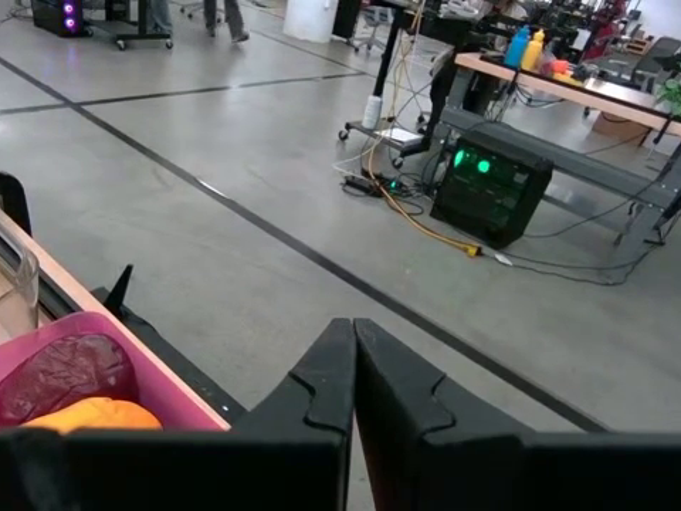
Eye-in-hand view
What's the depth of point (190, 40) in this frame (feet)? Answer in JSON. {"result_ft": 17.1}
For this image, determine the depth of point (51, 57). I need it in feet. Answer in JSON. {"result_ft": 12.1}
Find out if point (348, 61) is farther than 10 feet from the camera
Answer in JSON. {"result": true}
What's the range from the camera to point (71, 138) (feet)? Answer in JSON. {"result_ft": 8.6}
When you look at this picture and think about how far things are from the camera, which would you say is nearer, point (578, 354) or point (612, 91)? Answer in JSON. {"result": "point (578, 354)"}
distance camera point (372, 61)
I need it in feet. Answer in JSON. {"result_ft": 19.8}
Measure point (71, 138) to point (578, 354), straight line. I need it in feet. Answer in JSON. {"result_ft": 9.5}
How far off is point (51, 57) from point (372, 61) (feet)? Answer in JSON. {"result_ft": 12.4}
